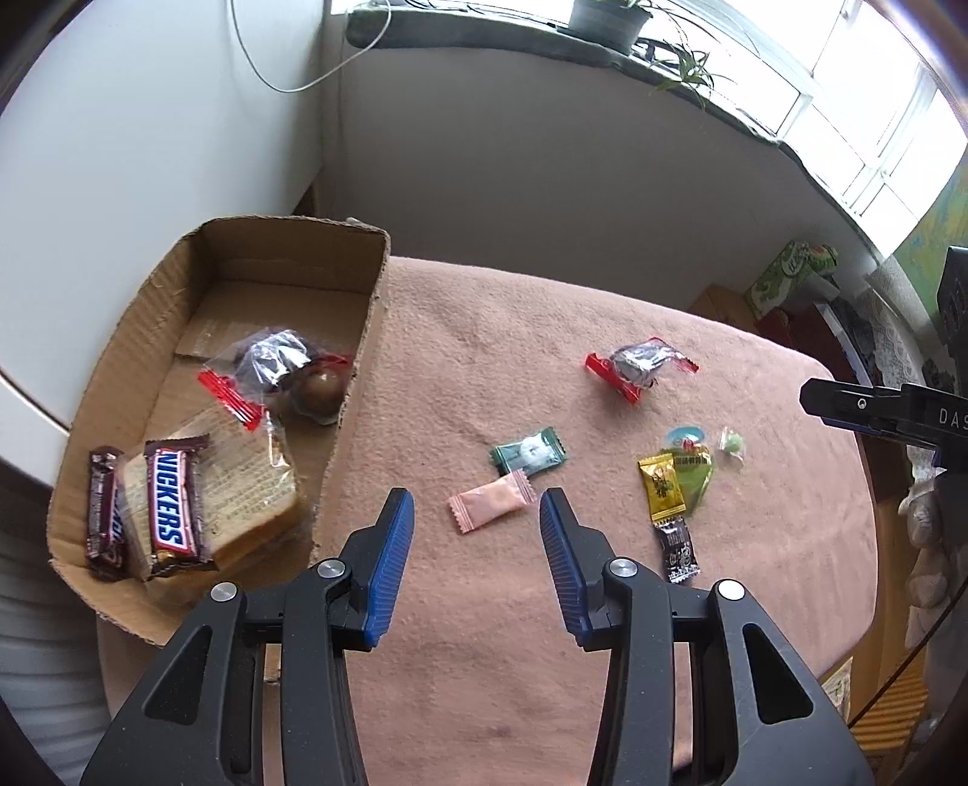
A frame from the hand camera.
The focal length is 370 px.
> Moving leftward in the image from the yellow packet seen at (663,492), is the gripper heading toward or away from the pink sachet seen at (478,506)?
Toward.
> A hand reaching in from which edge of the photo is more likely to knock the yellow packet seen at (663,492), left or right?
Right.
